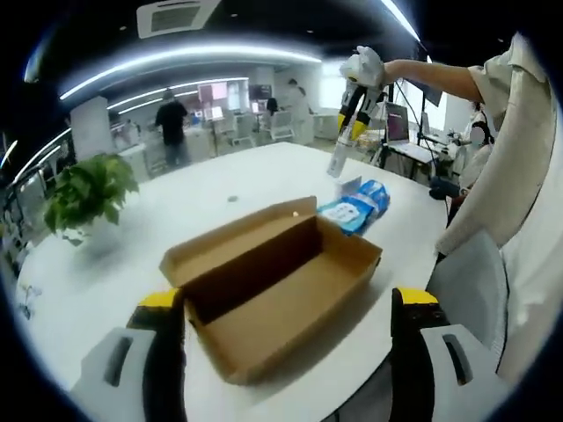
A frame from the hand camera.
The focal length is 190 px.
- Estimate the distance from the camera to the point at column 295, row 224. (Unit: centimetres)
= 33.9
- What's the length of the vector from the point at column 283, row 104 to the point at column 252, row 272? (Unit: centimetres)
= 365.1
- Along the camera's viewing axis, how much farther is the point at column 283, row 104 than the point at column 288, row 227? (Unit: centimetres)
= 290.2
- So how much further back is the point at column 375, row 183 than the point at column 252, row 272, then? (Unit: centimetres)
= 24.8
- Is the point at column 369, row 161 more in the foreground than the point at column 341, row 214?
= nope
